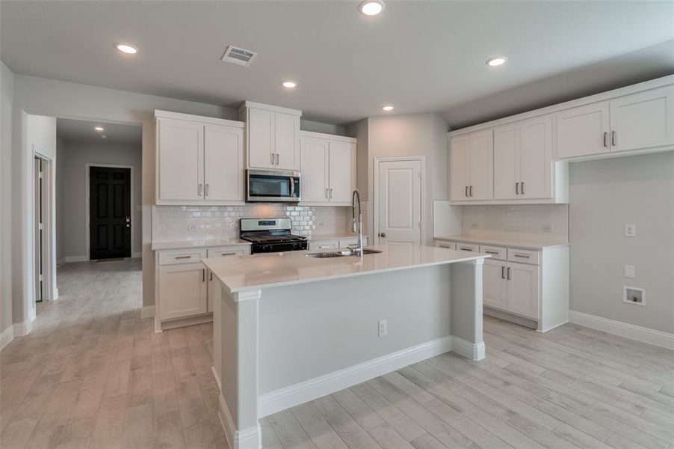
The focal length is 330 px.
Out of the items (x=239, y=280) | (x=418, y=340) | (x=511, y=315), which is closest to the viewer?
(x=239, y=280)

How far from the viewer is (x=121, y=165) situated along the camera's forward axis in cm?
800

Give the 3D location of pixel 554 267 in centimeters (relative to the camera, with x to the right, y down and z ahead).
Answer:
(233, 46, 356)

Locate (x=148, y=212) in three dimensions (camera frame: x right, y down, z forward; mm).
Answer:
(-2234, -137, 3932)

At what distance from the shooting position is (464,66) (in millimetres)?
3104

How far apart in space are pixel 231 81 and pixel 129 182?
6.12 m

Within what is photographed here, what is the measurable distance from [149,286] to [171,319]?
2.23ft

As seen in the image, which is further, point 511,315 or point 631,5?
point 511,315

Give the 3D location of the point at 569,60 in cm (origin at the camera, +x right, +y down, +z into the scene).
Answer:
(208, -147, 297)

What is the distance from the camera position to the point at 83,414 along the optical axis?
2.07 metres

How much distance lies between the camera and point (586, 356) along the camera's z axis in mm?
2863

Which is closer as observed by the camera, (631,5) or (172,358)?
(631,5)

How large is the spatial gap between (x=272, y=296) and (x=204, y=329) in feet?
6.34

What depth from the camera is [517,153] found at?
154 inches

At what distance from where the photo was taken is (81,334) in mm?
3381

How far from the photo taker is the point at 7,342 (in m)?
3.12

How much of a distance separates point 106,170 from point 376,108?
6923mm

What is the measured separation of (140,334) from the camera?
11.2ft

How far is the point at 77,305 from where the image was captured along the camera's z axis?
4.36 m

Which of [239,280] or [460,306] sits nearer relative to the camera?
[239,280]

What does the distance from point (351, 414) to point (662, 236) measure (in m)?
3.28

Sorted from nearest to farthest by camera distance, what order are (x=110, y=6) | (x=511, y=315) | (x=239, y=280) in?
1. (x=239, y=280)
2. (x=110, y=6)
3. (x=511, y=315)

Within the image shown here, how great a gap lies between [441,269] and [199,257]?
8.42 feet
